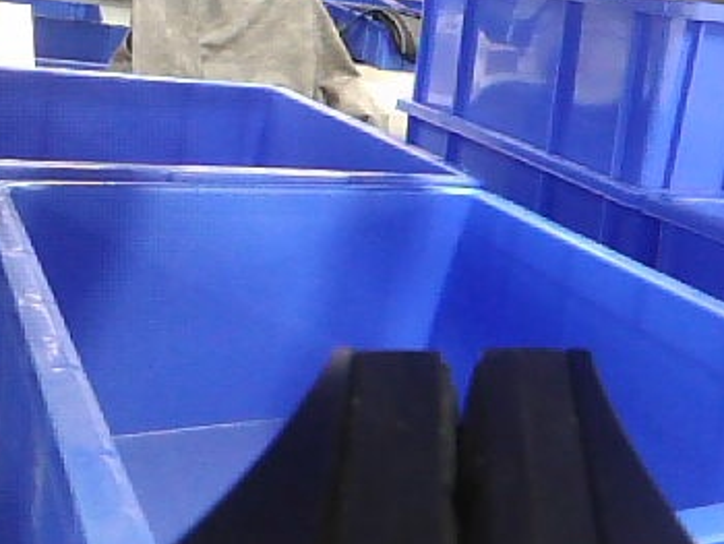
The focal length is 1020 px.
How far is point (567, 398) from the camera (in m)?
0.11
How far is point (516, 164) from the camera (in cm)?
97.1
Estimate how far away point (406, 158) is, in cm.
80.8
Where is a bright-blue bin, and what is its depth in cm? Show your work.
Pixel: (658, 92)
Edges: (660, 187), (683, 2)
Size in pixels = √((683 − 660)² + (187 − 2)²) = 186 px
Physical size ≈ 15.3 cm
Distance from the camera = focal length × physical size ÷ size in pixels = 1020 × 15.3 ÷ 186 = 83.9 cm
